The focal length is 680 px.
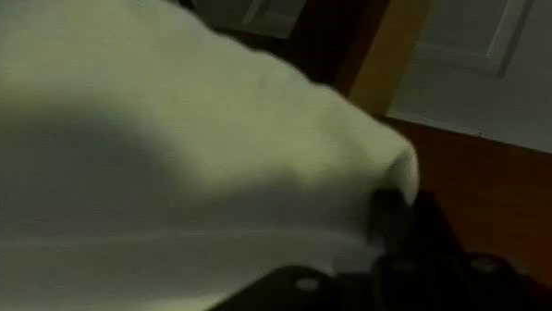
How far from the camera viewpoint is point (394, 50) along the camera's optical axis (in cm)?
43.7

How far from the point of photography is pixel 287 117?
0.18 m

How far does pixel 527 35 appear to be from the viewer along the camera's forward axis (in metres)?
1.27

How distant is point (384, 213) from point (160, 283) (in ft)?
0.22

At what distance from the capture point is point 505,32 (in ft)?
4.24

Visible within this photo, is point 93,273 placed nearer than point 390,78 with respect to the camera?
Yes

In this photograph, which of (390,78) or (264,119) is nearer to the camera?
(264,119)

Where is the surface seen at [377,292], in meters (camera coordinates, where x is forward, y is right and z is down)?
(0.116, 0.017, 0.023)

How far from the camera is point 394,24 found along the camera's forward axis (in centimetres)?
42.8

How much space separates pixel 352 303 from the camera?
0.403 ft

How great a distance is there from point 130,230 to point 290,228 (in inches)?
1.69

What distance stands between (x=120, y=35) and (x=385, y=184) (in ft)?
0.25

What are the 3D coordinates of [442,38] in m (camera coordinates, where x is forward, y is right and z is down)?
(1.353, 0.332, -0.233)

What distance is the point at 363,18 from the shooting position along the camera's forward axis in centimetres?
41.5

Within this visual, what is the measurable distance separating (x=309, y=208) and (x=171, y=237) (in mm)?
38

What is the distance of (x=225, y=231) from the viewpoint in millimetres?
183

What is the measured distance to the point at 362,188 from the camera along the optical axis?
0.584 ft

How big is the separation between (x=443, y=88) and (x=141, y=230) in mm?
1188

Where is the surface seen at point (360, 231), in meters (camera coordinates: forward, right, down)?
(0.180, 0.022, 0.020)
